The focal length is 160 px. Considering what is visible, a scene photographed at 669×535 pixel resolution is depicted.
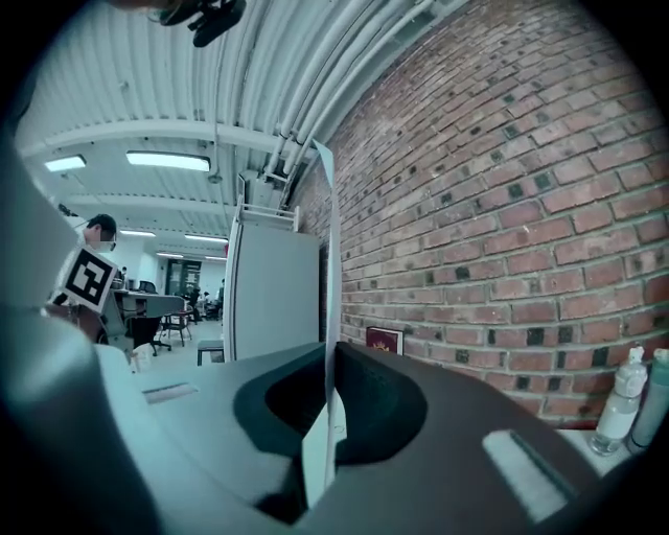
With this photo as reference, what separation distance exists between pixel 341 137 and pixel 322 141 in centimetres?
42.6

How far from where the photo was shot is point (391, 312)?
57.0 cm

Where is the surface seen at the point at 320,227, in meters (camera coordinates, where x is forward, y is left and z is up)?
(1.212, 0.131, 0.293)

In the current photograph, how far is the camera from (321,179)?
4.281 feet

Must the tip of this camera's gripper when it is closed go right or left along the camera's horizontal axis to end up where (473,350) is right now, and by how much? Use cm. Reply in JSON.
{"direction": "right", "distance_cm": 36.6}

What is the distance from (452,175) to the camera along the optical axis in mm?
388

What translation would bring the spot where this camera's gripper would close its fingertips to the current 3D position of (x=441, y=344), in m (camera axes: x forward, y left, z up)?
(0.282, -0.317, -0.184)

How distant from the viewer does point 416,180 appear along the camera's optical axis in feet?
1.65

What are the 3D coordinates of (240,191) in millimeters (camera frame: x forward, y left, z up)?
(2079, 1479, 1122)

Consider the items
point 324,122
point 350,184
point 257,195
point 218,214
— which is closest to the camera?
point 350,184

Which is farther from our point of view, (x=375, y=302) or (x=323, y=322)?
(x=323, y=322)

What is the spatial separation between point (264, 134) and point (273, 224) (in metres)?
1.09

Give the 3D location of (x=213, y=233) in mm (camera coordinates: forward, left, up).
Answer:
(3381, 3144, 793)

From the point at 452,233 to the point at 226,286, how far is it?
0.97 metres

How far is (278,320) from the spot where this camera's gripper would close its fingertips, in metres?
0.83

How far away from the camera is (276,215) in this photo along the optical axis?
4.760 ft

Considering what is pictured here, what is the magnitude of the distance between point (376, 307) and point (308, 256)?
542 mm

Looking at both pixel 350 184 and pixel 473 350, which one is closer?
pixel 473 350

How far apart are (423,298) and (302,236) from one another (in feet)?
2.54

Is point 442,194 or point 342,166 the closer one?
point 442,194

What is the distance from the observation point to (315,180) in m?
1.45

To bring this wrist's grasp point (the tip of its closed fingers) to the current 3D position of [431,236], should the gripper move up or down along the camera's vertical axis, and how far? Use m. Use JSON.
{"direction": "up", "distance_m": 0.142}

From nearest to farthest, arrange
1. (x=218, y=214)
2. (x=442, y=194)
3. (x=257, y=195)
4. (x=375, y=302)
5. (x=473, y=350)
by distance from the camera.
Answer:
(x=473, y=350)
(x=442, y=194)
(x=375, y=302)
(x=257, y=195)
(x=218, y=214)

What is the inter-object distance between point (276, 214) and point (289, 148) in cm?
71.9

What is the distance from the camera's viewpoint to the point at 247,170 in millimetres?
1833

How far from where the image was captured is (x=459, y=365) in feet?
1.08

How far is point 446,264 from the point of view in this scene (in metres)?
0.41
